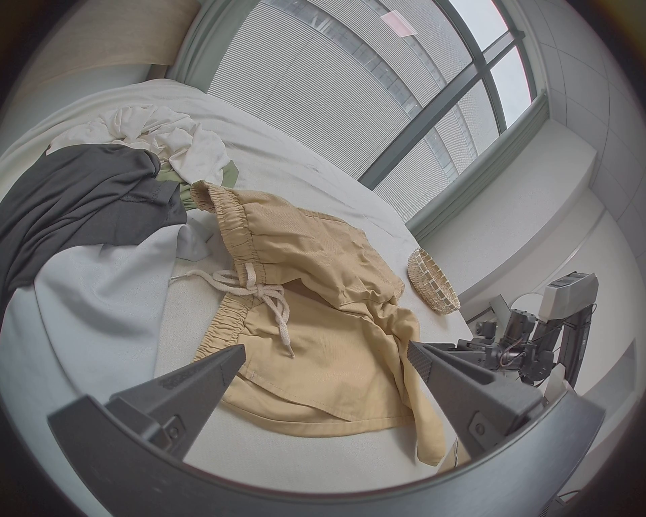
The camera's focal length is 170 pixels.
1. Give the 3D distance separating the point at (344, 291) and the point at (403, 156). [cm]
Close to 141.8 cm.
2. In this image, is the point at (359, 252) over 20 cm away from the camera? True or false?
true
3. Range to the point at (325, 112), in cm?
I'd estimate 95.4 cm.
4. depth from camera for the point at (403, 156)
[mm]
Roughly 1185 mm from the viewpoint.
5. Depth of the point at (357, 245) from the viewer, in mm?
Depth: 395 mm.
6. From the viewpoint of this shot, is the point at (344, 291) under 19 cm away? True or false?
false
